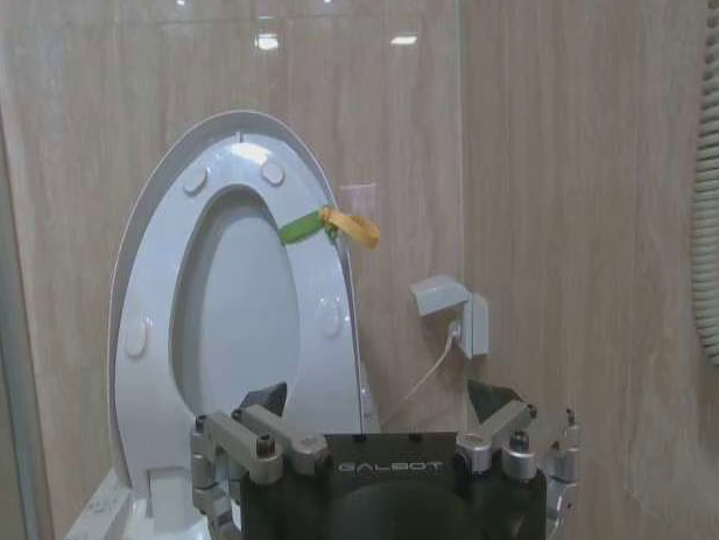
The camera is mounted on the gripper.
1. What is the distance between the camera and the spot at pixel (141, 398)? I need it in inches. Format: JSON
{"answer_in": 22.8}
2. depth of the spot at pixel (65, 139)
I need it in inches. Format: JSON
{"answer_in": 35.4}
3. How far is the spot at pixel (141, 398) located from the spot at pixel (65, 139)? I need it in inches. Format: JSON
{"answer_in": 24.2}
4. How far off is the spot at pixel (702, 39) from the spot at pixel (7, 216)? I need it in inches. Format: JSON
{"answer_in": 50.2}
